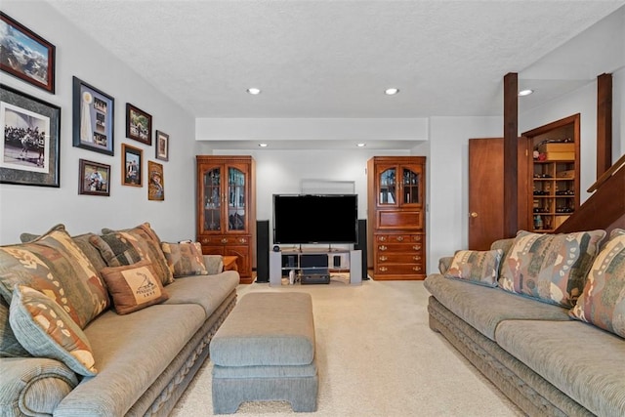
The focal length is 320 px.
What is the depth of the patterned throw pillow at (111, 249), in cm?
216.0
